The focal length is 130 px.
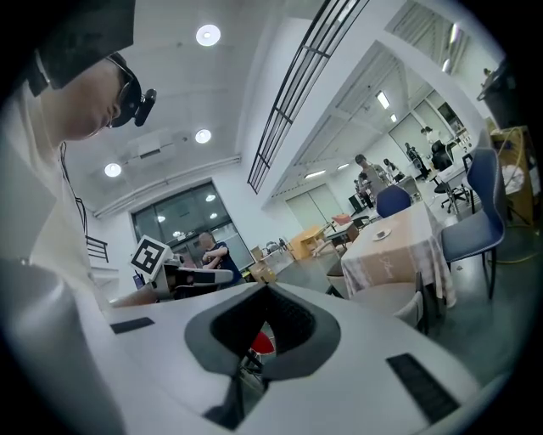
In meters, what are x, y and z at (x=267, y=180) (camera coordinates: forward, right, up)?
(3.799, -0.028, 1.191)

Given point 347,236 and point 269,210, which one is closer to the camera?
point 347,236

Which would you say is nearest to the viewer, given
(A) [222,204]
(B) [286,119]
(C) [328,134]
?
(B) [286,119]

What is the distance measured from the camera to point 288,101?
7.087 ft

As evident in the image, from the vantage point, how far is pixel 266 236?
4.682 m

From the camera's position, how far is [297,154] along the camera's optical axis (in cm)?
261.6

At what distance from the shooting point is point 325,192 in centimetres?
649.9

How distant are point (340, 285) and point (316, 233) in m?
3.216

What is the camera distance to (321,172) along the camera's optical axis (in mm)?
4462

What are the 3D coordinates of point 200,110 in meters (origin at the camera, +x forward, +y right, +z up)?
(2.726, -1.928, 3.118)

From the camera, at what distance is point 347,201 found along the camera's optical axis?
5.939m

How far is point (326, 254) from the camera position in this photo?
3377 millimetres

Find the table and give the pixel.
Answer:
(399, 245)

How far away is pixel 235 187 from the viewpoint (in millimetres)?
4930

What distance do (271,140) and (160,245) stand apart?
3.669m

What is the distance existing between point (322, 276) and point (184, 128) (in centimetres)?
527.9

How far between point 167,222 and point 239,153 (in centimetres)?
392.0

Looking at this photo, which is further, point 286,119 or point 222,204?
point 222,204
